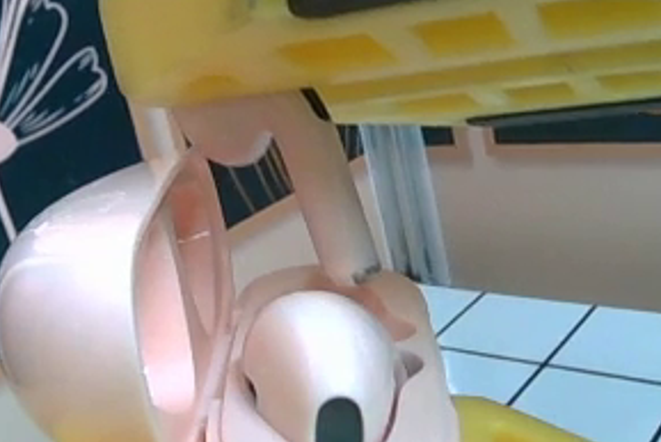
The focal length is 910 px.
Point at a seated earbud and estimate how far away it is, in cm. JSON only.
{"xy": [319, 362], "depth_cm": 6.8}
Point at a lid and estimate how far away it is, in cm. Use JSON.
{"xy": [115, 285], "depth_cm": 6.8}
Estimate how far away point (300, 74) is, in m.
0.08
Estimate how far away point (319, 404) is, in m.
0.07
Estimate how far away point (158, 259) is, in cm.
7.7
